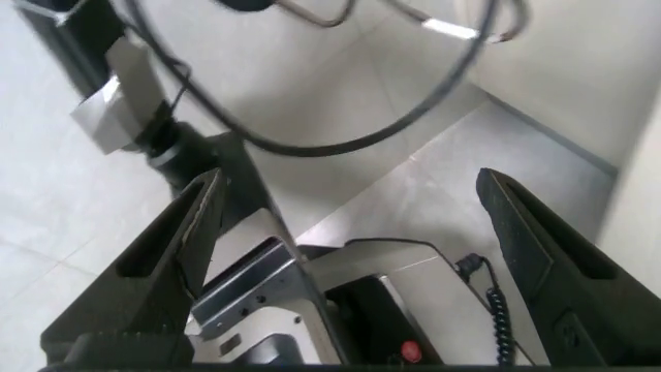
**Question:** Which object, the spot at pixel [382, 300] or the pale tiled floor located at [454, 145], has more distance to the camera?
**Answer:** That's the pale tiled floor located at [454, 145].

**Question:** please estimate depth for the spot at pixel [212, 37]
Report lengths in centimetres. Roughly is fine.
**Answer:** Looks like 58 cm.

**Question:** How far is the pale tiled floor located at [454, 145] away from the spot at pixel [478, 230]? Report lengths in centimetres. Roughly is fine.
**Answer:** I get 27 cm.

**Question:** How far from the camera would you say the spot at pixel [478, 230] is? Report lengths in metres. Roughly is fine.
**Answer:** 0.81 m or so.

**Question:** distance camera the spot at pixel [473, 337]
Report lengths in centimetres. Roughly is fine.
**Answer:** Approximately 67 cm.

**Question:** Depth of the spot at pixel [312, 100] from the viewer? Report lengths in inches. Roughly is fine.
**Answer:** Somewhere near 29 in.

